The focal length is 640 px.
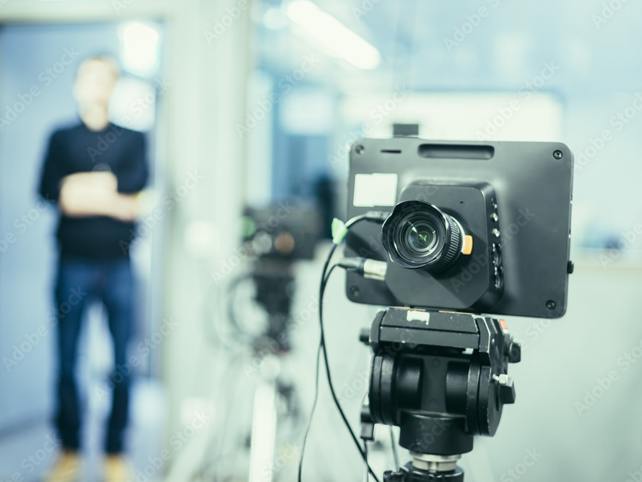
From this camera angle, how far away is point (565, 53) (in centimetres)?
266

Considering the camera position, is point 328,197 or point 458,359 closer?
point 458,359

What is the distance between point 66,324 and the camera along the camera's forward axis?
2.71 meters

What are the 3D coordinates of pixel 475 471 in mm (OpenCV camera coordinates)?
(553, 825, 2300)

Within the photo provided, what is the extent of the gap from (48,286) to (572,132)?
2.66m

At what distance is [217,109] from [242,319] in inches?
35.0

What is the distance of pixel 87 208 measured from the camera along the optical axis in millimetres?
2644

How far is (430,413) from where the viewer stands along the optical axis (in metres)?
1.02

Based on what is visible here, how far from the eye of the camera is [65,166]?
2696 millimetres

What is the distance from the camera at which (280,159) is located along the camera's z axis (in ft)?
9.85

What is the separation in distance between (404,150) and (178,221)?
1.81 meters

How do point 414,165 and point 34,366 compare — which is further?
point 34,366

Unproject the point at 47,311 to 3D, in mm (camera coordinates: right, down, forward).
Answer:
(-1440, 368, 3373)

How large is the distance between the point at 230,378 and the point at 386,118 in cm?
130

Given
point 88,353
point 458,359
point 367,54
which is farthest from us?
point 88,353

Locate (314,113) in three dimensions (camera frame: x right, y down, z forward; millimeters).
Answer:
(-32, -623, 3129)

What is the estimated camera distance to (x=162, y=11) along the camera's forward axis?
2.70 metres

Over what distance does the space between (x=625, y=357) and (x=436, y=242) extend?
69.5 inches

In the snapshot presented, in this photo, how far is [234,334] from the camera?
2562 mm

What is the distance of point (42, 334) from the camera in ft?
11.0

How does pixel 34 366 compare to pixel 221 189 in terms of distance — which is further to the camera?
pixel 34 366

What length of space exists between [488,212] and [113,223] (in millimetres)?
2037

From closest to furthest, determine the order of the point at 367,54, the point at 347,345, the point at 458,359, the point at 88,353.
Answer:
the point at 458,359, the point at 347,345, the point at 367,54, the point at 88,353
